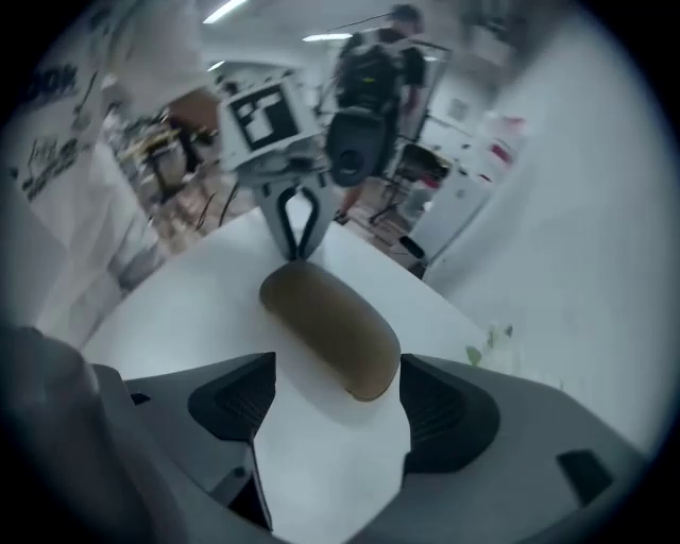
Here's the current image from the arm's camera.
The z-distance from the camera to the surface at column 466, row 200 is 92.1 cm.
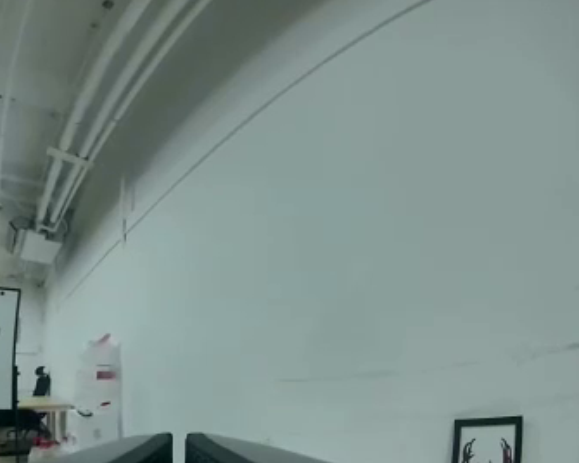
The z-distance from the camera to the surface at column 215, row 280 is 105.4 cm.
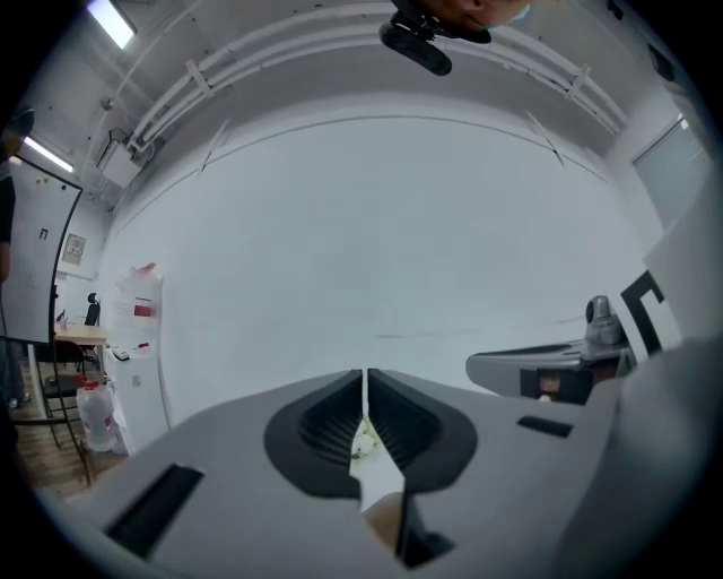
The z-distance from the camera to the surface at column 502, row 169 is 56.1 cm.
